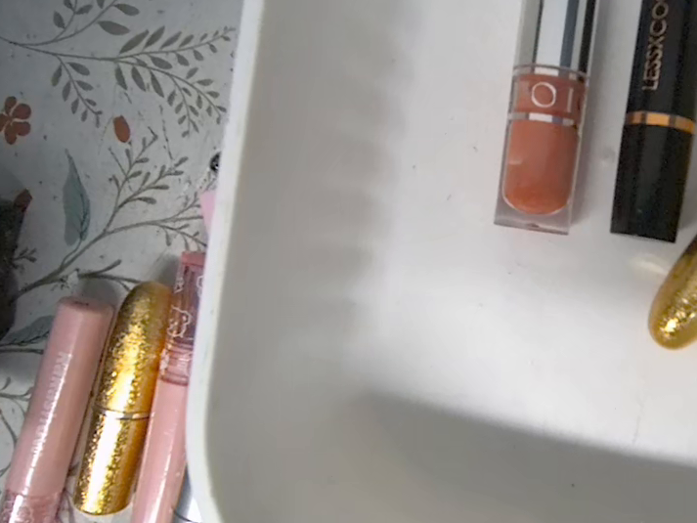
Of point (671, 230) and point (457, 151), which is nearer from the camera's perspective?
point (671, 230)

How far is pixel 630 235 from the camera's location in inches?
6.81

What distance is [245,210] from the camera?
175mm

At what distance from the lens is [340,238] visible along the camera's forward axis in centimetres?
20.7

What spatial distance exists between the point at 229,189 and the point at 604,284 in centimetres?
10.7

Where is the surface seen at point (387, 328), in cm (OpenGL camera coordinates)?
(1.5, -2.0, -22.2)

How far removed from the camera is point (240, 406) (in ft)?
0.608

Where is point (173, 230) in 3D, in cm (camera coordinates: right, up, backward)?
(-5.8, 1.1, -26.2)

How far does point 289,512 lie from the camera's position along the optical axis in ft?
0.610

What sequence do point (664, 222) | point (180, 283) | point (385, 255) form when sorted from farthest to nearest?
point (180, 283), point (385, 255), point (664, 222)

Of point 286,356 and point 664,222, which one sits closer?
point 664,222

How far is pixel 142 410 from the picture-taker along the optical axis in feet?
0.834

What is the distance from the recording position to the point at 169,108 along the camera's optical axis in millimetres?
261

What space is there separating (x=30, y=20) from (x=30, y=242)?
7.8 cm

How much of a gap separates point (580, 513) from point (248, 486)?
3.74 inches

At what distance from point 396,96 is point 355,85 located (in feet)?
0.062

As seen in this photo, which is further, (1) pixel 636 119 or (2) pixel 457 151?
(2) pixel 457 151

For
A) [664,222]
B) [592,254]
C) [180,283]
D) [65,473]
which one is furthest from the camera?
[65,473]

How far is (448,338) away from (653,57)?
0.102 metres

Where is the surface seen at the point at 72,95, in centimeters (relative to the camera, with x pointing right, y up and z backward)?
(-9.6, 5.8, -27.9)

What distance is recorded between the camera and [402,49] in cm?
21.0

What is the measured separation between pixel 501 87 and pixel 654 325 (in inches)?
3.29

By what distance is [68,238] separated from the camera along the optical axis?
28.1 cm
